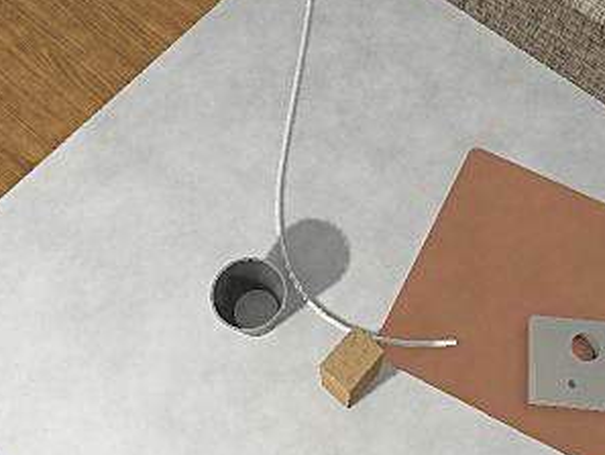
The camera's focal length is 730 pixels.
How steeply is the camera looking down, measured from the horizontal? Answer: 69°
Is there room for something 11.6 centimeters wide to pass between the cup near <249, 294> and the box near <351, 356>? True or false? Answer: false
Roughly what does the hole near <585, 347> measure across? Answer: 3.1 centimeters
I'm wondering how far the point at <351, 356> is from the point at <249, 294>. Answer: 19.6 centimeters
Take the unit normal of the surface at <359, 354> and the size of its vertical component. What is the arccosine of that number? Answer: 0°
